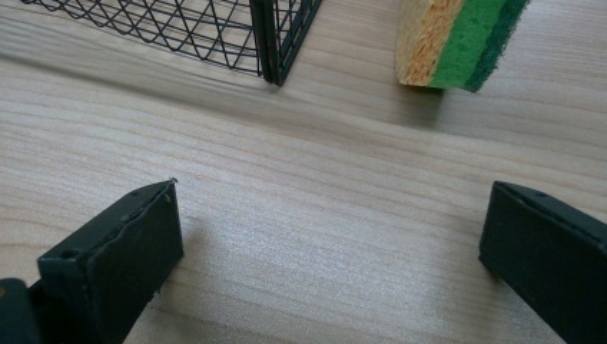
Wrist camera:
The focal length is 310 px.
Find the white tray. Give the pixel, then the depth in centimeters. no white tray visible
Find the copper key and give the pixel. not in frame
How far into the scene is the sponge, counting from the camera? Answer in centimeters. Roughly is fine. 9
